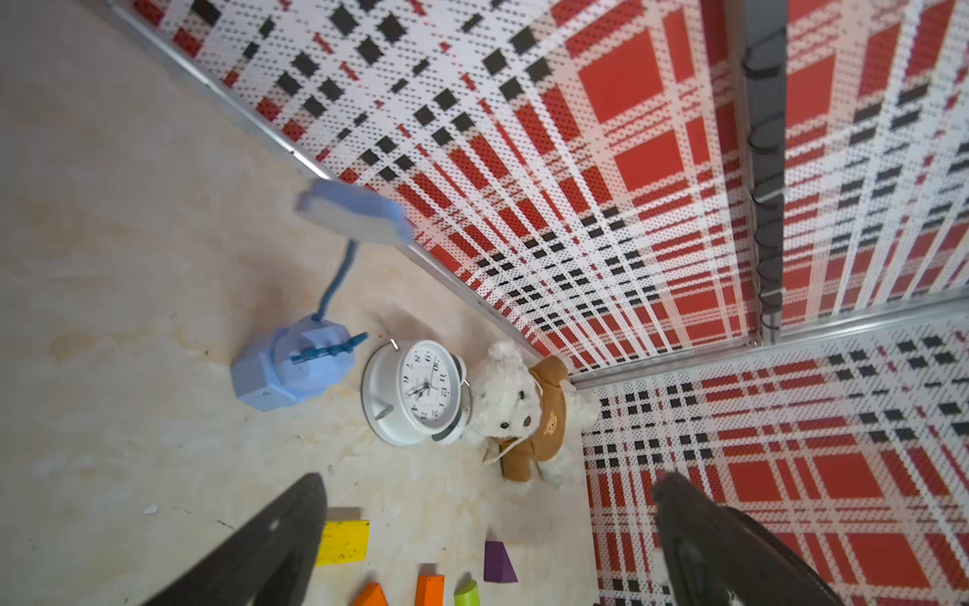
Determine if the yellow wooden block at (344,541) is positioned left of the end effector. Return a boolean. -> true
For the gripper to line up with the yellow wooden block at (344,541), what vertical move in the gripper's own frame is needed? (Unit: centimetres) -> down: 22.6 cm
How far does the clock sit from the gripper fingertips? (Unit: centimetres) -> roughly 30.6 cm
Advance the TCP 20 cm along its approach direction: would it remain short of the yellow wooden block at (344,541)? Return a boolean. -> false
